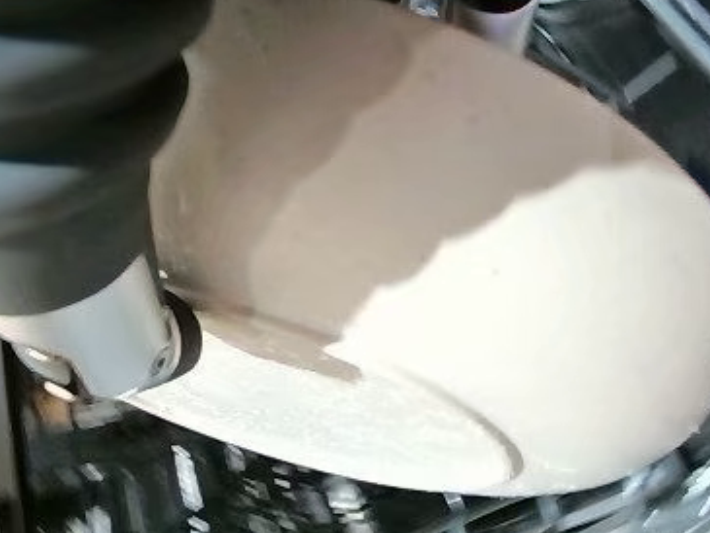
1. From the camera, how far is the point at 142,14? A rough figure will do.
5 cm
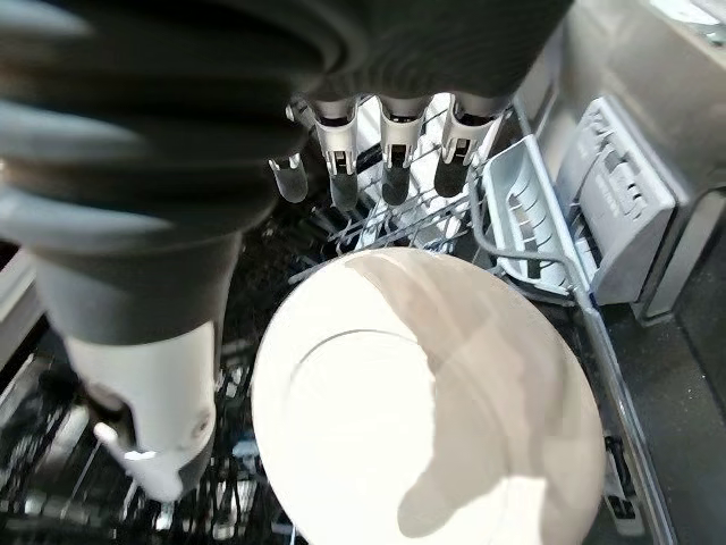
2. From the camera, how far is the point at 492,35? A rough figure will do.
6 cm
